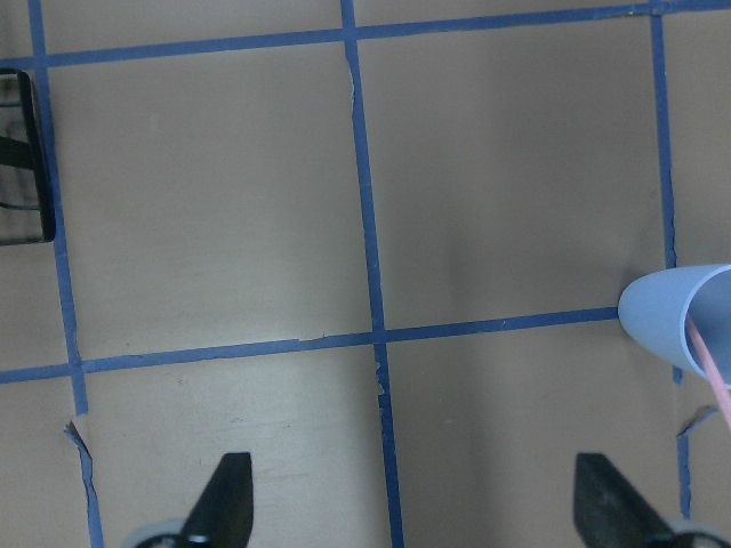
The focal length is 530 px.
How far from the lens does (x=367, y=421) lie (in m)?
0.426

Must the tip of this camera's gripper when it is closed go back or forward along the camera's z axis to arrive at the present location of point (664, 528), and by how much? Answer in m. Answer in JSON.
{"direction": "back", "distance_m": 0.049}

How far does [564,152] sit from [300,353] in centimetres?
26.4

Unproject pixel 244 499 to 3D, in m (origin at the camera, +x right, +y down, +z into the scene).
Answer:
(-0.033, 0.059, 0.137)

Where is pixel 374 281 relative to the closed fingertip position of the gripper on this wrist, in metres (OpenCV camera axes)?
(-0.009, -0.052, 0.260)

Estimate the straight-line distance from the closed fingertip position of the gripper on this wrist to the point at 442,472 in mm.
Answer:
292

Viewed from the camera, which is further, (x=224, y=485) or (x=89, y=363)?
(x=89, y=363)

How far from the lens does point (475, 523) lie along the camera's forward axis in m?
0.433

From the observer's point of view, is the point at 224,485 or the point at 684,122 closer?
the point at 224,485

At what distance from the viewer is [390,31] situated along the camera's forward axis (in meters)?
0.412

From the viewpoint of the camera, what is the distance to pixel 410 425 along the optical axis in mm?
427

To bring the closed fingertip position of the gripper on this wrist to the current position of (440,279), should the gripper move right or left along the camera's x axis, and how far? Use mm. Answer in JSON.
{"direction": "right", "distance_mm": 44}

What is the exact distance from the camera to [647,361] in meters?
0.431

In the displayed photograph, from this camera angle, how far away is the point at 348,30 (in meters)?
0.411

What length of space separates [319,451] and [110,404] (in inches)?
6.69

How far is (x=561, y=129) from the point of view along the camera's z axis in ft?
1.377

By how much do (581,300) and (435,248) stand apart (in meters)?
0.126

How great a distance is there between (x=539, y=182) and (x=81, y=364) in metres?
0.391

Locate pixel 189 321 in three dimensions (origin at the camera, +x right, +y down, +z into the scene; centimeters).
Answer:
(-14.3, 3.8, 41.7)

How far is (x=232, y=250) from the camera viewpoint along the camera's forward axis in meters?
0.416

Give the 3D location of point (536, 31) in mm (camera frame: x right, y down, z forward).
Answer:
(130, -190, 415)

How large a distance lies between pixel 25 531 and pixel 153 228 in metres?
0.265

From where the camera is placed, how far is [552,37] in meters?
0.416

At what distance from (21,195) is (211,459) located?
25.2cm
